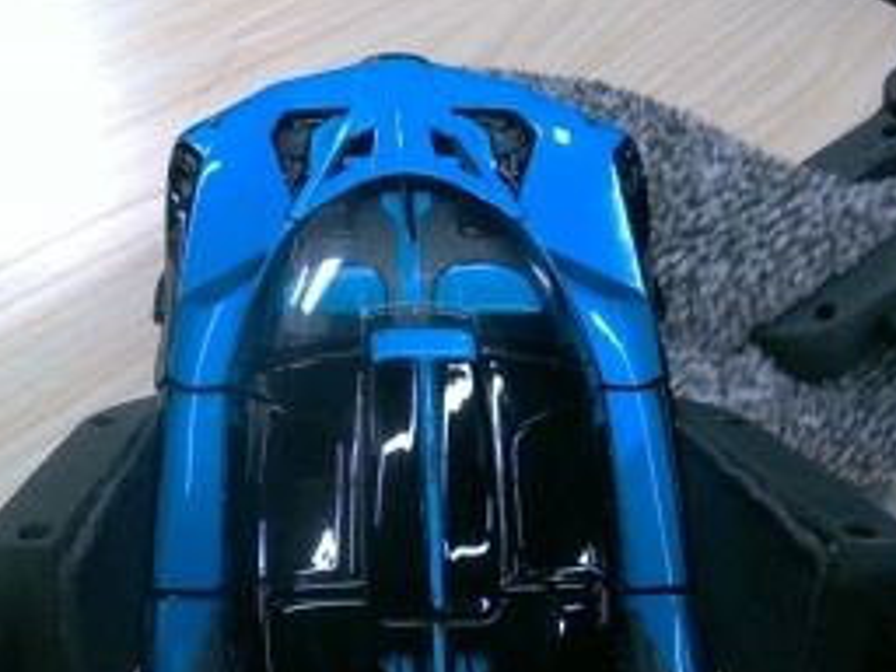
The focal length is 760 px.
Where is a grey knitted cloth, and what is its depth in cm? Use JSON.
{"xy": [764, 225], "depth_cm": 12.8}
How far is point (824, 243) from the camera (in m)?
0.126
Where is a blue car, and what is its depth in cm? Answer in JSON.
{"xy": [421, 649], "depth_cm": 7.3}
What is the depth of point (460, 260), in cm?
8.9
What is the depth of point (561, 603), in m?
0.075
